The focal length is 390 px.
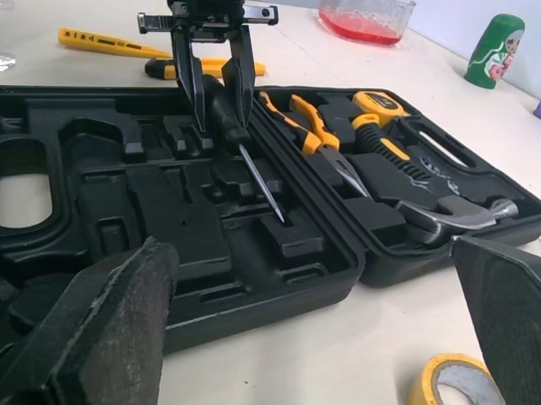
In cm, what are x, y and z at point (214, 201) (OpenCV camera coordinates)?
(-3.5, 0.0, 25.4)

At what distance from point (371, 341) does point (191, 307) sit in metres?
0.096

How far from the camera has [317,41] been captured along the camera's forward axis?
0.677 m

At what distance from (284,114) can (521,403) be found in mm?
309

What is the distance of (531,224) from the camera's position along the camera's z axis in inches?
11.91

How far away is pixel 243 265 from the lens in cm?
22.0

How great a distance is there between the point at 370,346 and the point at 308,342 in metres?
0.034

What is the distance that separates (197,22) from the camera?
11.82 inches

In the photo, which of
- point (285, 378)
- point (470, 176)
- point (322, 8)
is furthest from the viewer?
point (322, 8)

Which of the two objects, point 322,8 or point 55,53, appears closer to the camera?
point 55,53

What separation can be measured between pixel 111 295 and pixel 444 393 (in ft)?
0.603

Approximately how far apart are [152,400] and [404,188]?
0.255m

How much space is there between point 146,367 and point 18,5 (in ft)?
1.985

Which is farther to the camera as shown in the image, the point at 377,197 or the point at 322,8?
the point at 322,8

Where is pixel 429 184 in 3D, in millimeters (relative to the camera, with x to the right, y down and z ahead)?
(124, -14, 307)

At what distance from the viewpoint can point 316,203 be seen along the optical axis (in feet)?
0.830

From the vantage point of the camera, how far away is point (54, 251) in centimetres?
19.2

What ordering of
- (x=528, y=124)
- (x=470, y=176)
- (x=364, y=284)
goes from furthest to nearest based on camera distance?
(x=528, y=124) → (x=470, y=176) → (x=364, y=284)

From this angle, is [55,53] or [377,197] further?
[55,53]

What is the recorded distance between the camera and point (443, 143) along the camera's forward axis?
0.387m

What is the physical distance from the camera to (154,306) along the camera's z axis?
0.082m

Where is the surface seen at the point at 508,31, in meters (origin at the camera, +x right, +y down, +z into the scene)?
(0.386, -0.278, 0.631)

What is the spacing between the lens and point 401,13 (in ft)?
2.427
